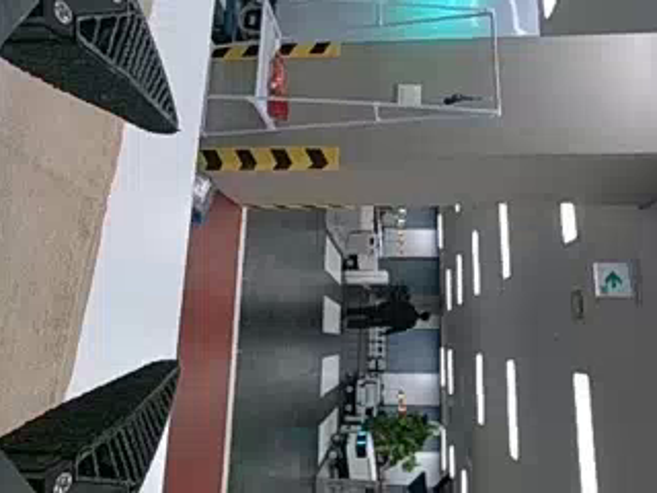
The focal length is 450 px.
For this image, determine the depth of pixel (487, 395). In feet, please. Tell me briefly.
Looks like 24.7 ft.
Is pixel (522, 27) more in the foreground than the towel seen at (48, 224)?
no
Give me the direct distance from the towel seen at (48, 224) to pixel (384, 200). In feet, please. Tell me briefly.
I'd say 8.5 ft.
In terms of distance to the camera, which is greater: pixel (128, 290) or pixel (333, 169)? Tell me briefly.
Pixel (333, 169) is more distant.
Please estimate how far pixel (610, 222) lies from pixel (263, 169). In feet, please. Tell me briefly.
Estimated: 8.5 ft.
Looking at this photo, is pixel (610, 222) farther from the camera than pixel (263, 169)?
yes
